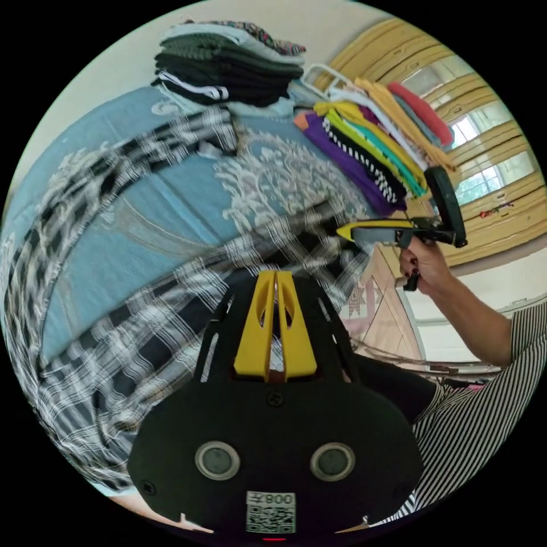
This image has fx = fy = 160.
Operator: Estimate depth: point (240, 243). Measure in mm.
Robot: 292 millimetres
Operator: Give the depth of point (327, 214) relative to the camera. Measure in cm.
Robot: 37.8 centimetres
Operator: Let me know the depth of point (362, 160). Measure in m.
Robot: 0.451 metres
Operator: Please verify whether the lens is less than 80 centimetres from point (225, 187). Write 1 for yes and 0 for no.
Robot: 1
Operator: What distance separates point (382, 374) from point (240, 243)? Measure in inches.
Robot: 18.0 inches
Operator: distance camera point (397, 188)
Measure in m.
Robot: 0.432 metres
